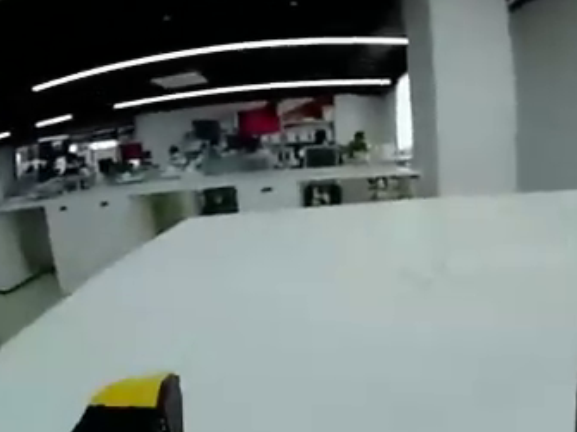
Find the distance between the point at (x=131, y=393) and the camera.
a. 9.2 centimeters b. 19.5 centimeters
a
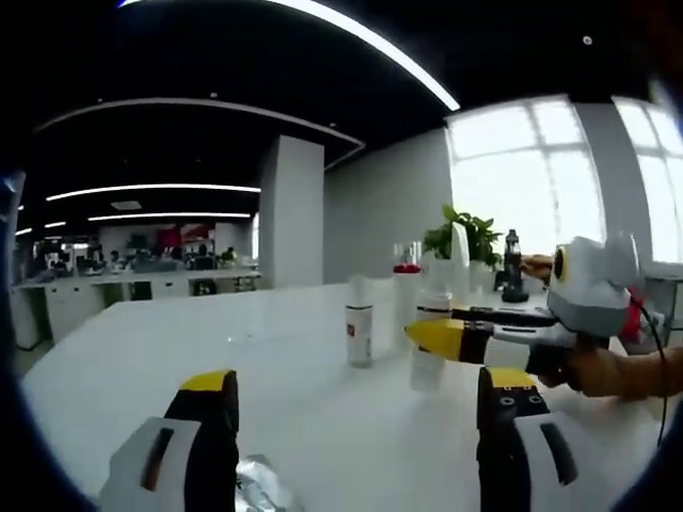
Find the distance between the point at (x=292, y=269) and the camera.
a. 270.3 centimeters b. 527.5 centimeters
a
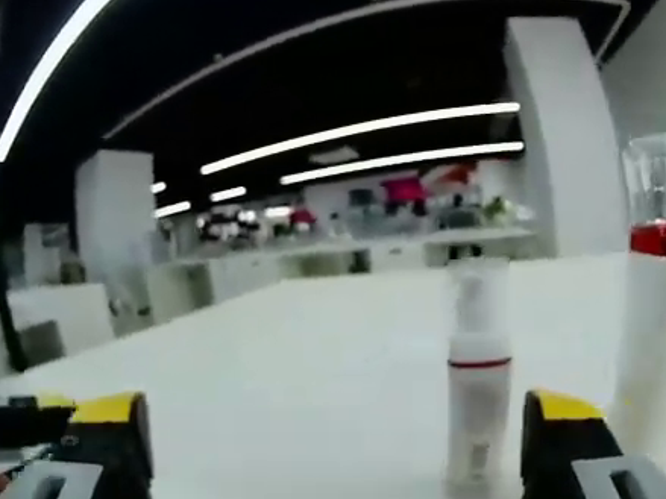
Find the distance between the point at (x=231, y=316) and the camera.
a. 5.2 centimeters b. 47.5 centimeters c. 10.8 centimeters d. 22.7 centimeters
b
